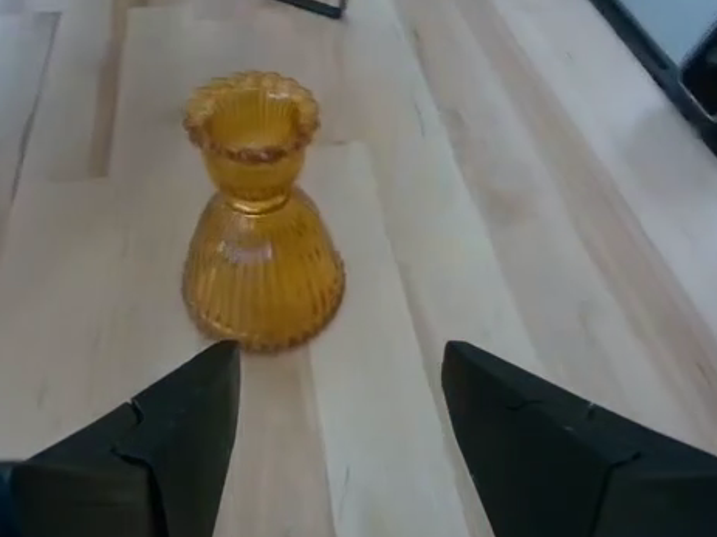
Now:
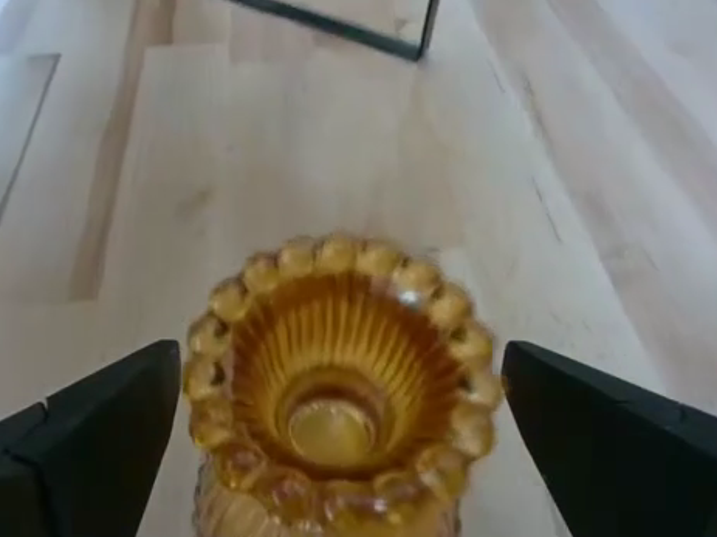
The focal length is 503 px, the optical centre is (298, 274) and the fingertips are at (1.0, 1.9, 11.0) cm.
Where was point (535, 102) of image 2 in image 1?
[419, 45]
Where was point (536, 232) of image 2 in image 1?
[411, 132]
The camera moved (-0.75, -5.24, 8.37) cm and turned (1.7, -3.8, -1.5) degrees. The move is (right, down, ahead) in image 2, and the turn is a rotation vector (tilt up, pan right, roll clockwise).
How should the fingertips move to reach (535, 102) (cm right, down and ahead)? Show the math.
In image 1: (419, 45)
Lens distortion: small
Without the rotation = (419, 45) rotated by (-1.7, 3.8, 1.5) degrees = (459, 62)
Parallax in x = 459 - 535 = -76 px
Pixels from centre = 459 - 298 = 161 px
Depth = (focal length * move right - pixels from centre * move ahead) / parallax = (503 * (-0.75) - 161 * 8.37) / (-76) = (-377.25 - 1347.57) / (-76) = -1724.82 / (-76) = 22.7 cm
Right of the camera = (x - centre x) * depth / focal length = (535 - 298) * 22.7 / 503 = 10.7 cm
Down from the camera = (y - centre y) * depth / focal length = (102 - 274) * 22.7 / 503 = -7.8 cm
From the fingertips = (right, down, depth) - fingertips = (10.7, -7.8, 22.7) - (1.0, 1.9, 11.0) = (9.7, -9.7, 11.7) cm
Would the fingertips close on that exact spot? no
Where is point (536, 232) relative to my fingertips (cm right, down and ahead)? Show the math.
In image 1: (411, 132)
Lens distortion: small
Without the rotation = (411, 132) rotated by (-1.7, 3.8, 1.5) degrees = (449, 149)
Parallax in x = 449 - 536 = -87 px
Pixels from centre = 449 - 298 = 151 px
Depth = (focal length * move right - pixels from centre * move ahead) / parallax = (503 * (-0.75) - 151 * 8.37) / (-87) = (-377.25 - 1263.87) / (-87) = -1641.12 / (-87) = 18.9 cm
Right of the camera = (x - centre x) * depth / focal length = (536 - 298) * 18.9 / 503 = 8.9 cm
Down from the camera = (y - centre y) * depth / focal length = (232 - 274) * 18.9 / 503 = -1.6 cm
From the fingertips = (right, down, depth) - fingertips = (8.9, -1.6, 18.9) - (1.0, 1.9, 11.0) = (7.9, -3.5, 7.9) cm
Would the fingertips close on that exact spot? no
